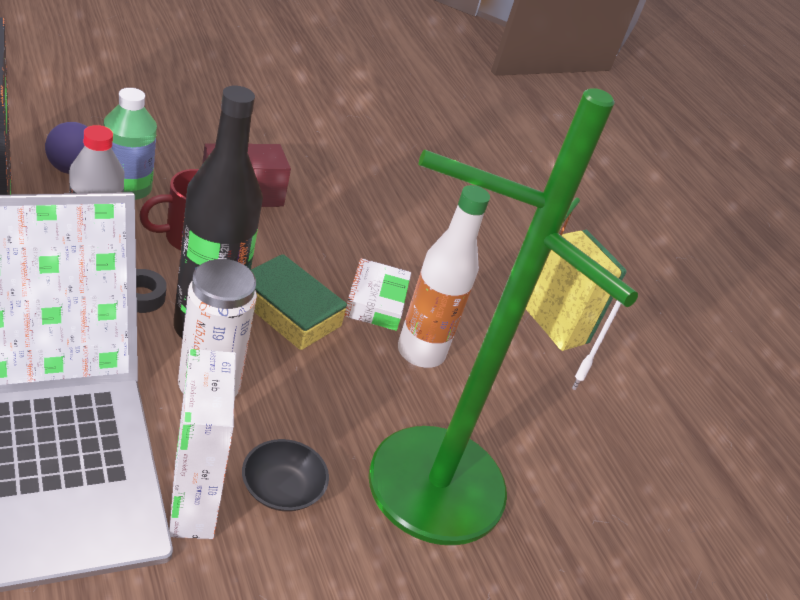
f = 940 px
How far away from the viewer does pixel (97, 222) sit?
90.5 cm
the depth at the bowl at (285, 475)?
93.8 cm
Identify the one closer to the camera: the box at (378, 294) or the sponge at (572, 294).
the sponge
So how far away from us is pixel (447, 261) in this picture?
101.1 cm
